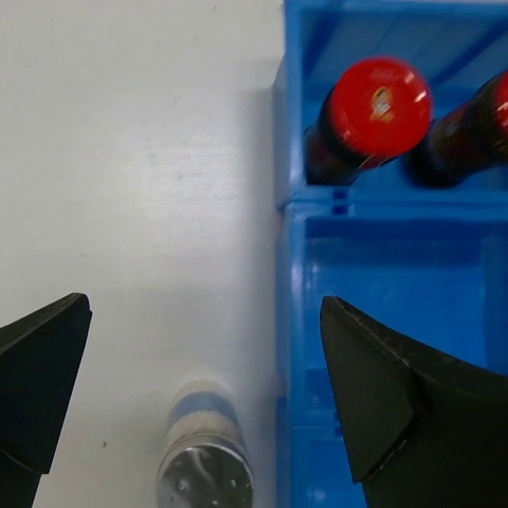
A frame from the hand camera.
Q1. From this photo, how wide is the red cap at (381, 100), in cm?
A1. Roughly 6.4 cm.

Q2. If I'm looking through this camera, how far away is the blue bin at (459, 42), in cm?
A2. Roughly 33.5 cm.

